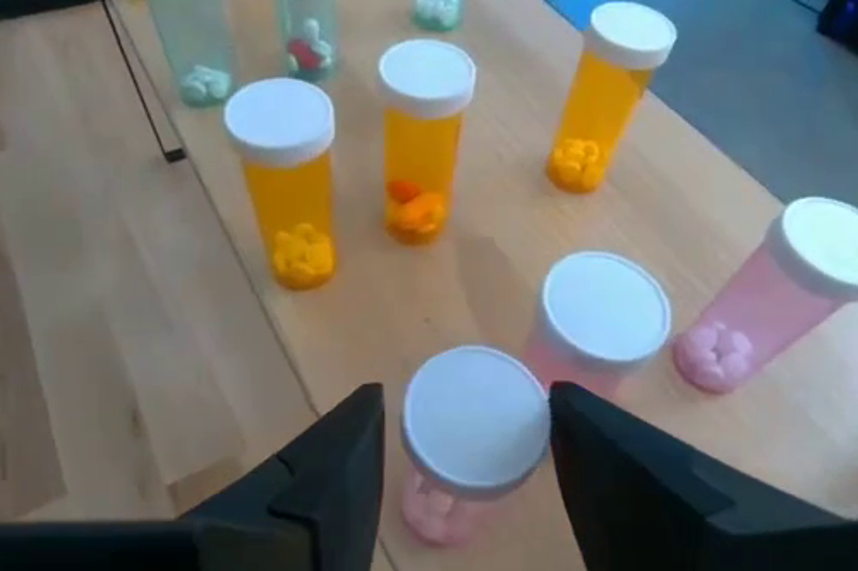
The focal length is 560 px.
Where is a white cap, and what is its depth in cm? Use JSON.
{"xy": [474, 426], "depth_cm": 9.8}
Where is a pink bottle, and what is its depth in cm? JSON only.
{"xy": [826, 259], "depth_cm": 13.7}
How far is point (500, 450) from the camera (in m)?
0.096
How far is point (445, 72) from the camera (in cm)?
14.8
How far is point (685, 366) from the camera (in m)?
0.175
